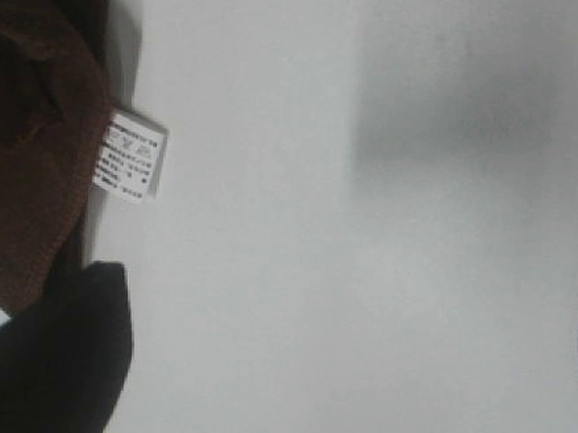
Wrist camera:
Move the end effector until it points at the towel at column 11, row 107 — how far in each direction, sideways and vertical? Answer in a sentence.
Translate 4.3in left and 0.2in up.
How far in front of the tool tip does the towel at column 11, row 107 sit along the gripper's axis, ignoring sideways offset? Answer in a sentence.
That'd be 4.2in.
